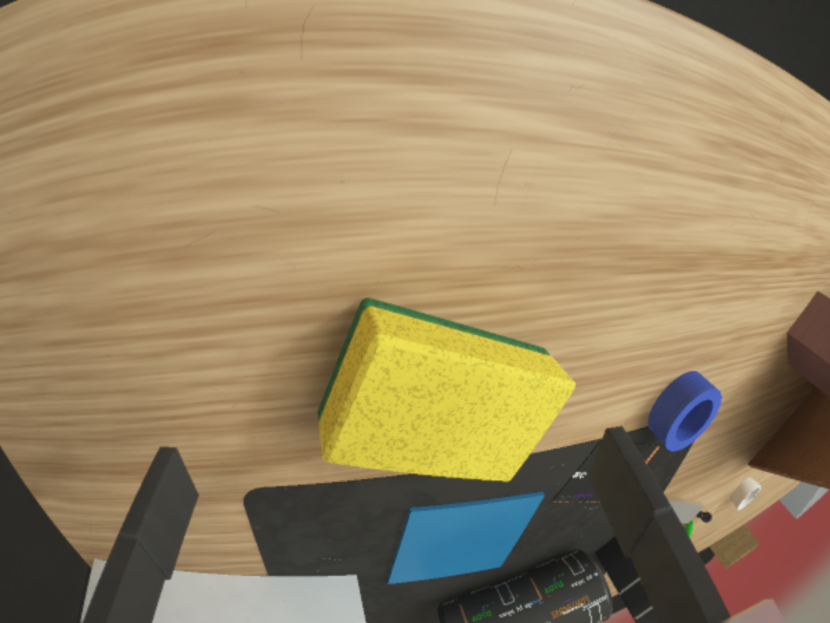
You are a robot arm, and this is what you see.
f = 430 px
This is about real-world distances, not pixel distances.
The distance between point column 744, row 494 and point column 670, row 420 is 0.30 m.
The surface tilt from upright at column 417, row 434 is 90°.
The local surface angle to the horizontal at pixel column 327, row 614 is 90°.
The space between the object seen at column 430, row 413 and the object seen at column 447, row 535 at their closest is 0.05 m.
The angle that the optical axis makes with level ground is 59°.
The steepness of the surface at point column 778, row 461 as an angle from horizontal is 32°.
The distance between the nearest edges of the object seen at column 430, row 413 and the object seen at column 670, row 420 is 0.10 m.
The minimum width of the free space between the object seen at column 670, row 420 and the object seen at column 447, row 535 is 0.08 m.
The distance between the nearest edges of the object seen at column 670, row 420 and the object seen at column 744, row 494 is 0.26 m.
